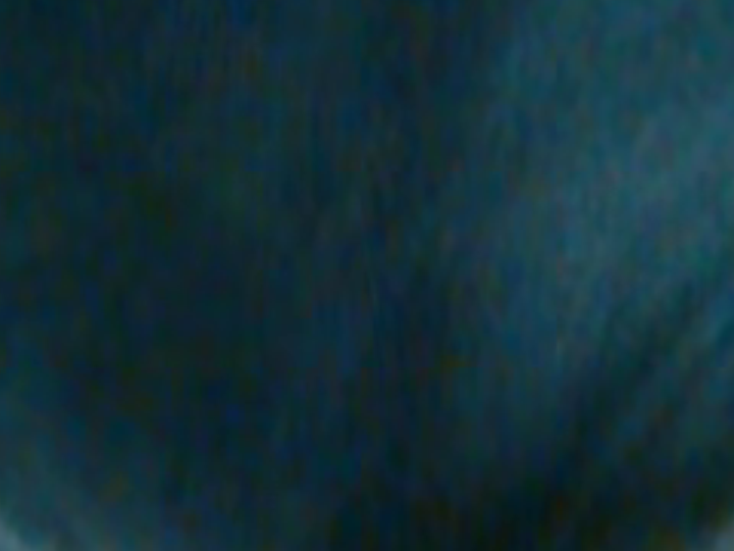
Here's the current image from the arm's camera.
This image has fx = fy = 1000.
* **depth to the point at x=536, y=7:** 0.102 m
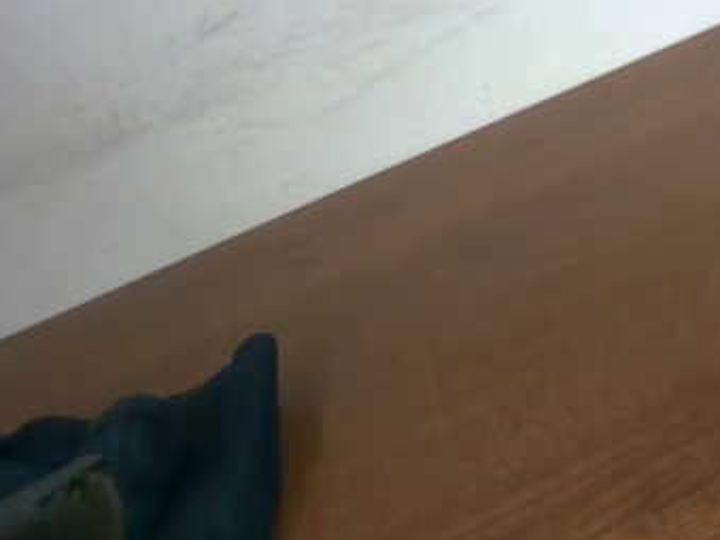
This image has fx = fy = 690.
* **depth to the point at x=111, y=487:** 0.102 m
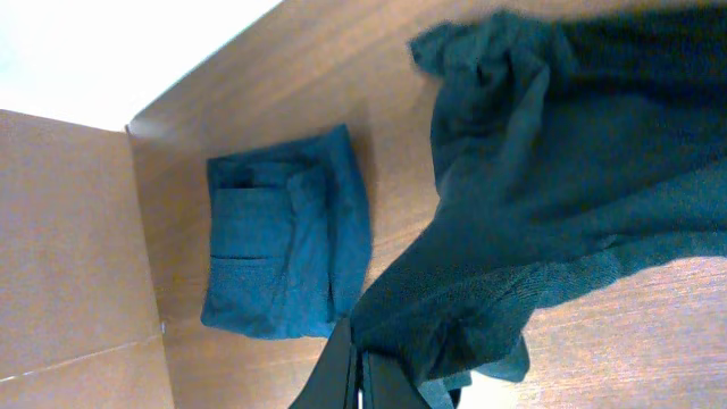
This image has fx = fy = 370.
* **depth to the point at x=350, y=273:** 0.445 m
